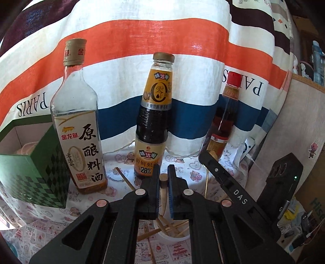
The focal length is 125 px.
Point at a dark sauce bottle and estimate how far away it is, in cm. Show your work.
Pixel: (154, 122)
Endpoints: (138, 113), (169, 117)
Apparent span = √((169 - 138)² + (117 - 113)²) = 31 px
True span ≈ 5.1 cm
Distance = focal length × true span / apparent span = 125 × 5.1 / 31 = 20.6 cm
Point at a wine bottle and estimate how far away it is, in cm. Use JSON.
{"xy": [79, 125], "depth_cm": 13.5}
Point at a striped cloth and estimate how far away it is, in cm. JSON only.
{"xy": [183, 50], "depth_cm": 15.6}
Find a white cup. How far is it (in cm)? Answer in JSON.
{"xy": [172, 233], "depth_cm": 19.3}
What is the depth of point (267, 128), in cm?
27.0
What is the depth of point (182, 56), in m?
0.161
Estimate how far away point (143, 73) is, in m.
0.190
